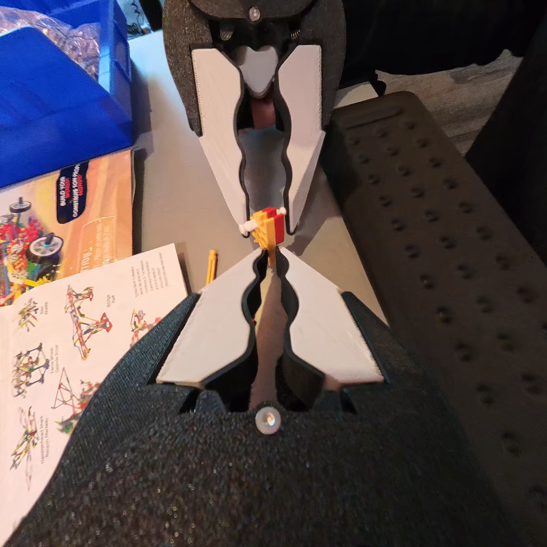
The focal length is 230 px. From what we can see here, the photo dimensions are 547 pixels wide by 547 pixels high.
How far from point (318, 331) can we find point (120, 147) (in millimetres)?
295

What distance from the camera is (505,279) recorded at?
0.460ft

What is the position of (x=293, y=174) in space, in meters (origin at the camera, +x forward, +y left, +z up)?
(0.141, -0.012, 0.061)

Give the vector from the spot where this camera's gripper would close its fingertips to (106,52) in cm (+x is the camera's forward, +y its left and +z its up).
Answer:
(7.8, 16.7, 20.6)

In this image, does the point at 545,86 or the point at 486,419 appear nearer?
the point at 486,419

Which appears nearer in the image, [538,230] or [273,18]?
[273,18]

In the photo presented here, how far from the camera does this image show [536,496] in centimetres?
10.6

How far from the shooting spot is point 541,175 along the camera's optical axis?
0.160m

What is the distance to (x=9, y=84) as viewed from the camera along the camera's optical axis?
0.581 feet

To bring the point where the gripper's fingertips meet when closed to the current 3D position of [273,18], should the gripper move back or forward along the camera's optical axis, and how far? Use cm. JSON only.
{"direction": "back", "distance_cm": 3.4}

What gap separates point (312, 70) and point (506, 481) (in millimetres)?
231

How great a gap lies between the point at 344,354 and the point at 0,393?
0.788ft

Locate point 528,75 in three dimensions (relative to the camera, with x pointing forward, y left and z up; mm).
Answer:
(171, -190, 148)

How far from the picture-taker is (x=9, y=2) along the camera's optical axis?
262 mm

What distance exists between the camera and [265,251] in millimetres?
127

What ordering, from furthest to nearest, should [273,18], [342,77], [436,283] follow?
[342,77] → [436,283] → [273,18]

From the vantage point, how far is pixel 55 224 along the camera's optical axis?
215mm

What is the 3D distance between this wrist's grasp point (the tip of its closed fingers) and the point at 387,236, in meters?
0.081

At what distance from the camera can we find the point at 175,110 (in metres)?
0.266

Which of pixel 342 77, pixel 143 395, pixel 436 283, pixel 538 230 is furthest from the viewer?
pixel 342 77

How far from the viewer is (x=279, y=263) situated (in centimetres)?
12.5

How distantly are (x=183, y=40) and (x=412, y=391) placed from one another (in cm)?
18.4

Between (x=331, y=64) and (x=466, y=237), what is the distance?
0.444ft

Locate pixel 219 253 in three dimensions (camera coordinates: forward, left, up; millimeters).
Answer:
(193, 46, 17)

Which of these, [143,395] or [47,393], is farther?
[47,393]

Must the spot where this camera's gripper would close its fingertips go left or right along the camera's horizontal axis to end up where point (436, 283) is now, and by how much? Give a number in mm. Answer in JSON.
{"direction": "right", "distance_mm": 103}

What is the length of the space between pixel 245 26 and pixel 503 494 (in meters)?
0.265
